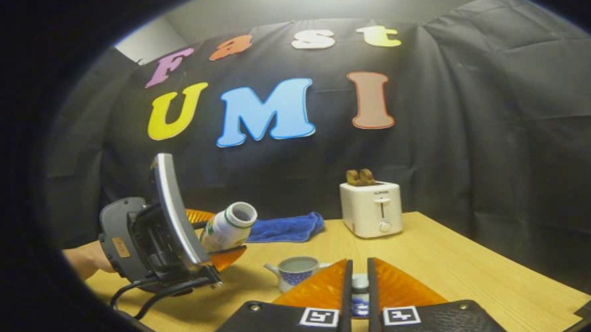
Along the camera's viewing axis, point (367, 110) is 73.3 cm out.
Out of the teapot lid at (359, 287) and the desk at (451, 272), the one further from the camera is the desk.
The white toaster at (373, 207) and the teapot lid at (359, 287) are 40.6 cm apart.
Along the optical axis, the folded blue cloth at (286, 228) lies beyond the white toaster at (373, 207) by 11.7 cm.
Point (434, 222) is at a depth of 49.8 cm.
The camera depth at point (192, 298) is 26.7 cm.
Of point (450, 295) and point (249, 258), the more remote from the camera is point (249, 258).
